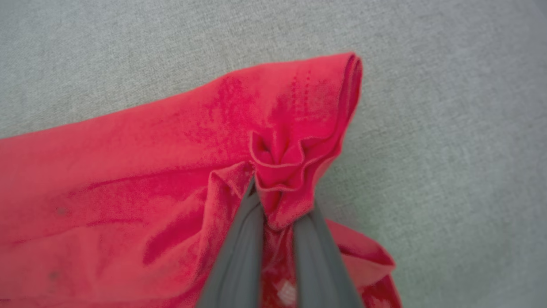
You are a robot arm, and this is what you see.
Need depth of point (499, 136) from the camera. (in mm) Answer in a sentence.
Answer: From the lens, point (499, 136) is about 110mm away.
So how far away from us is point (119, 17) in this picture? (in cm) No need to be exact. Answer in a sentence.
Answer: The distance from the camera to point (119, 17) is 14cm.
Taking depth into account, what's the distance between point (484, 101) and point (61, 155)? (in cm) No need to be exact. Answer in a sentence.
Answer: The direct distance between point (484, 101) and point (61, 155) works out to 24cm.
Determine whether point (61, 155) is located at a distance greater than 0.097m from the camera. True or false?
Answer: True.
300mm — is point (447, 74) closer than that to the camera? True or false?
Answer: True.
